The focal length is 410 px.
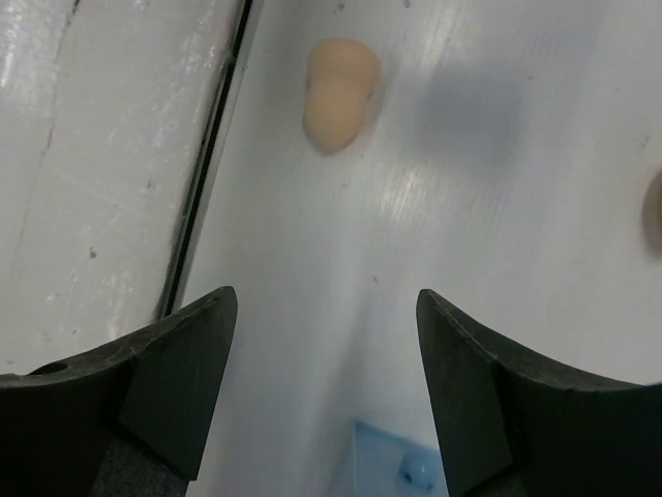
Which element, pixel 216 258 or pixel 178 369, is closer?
pixel 178 369

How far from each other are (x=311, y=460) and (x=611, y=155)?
0.257 m

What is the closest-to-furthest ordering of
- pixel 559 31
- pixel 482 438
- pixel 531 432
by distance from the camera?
pixel 531 432 → pixel 482 438 → pixel 559 31

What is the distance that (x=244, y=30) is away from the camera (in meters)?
0.238

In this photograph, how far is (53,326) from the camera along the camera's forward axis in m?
0.243

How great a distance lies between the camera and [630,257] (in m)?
0.239

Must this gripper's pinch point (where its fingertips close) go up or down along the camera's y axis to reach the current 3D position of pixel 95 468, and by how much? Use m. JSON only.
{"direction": "down", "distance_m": 0.019}

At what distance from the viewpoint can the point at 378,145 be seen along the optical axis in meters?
0.240

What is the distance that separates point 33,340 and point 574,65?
1.187 ft

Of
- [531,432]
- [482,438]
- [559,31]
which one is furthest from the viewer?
[559,31]

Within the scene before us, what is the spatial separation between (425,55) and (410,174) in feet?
0.230

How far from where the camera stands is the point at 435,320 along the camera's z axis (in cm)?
11.7

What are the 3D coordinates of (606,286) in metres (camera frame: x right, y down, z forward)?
(0.159, 0.024, 0.240)

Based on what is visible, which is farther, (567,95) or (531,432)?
(567,95)

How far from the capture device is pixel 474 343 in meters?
0.092

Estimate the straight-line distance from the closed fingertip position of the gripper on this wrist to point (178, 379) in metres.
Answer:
0.063

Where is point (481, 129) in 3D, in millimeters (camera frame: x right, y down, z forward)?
(83, -68, 238)

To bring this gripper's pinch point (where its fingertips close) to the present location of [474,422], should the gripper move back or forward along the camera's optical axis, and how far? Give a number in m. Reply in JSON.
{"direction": "back", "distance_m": 0.064}

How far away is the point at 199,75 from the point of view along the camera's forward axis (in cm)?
23.5

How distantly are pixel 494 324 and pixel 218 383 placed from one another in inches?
6.83

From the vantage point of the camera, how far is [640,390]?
0.041m

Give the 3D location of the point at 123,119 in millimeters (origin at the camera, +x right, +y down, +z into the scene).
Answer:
(-127, -74, 237)

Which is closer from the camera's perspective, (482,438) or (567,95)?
(482,438)

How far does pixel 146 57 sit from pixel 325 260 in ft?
0.519

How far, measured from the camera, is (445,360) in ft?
0.353

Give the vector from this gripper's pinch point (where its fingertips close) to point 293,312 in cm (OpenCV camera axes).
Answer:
(-2.2, 2.1, 9.7)

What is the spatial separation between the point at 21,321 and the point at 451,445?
0.263 meters
